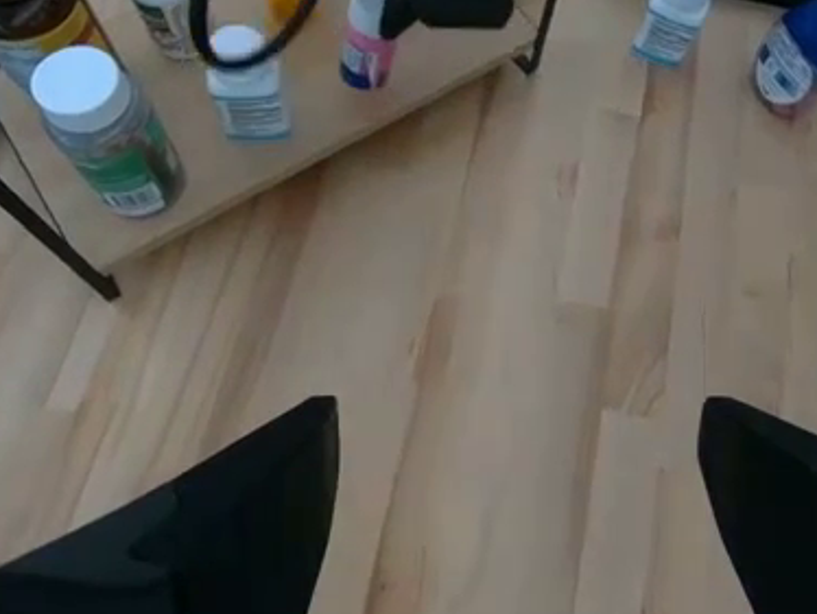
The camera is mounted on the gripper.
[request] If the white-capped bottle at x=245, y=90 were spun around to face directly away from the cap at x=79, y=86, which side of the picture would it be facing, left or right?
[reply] Right.
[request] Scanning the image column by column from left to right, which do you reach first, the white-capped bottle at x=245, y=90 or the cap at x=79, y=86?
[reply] The cap.
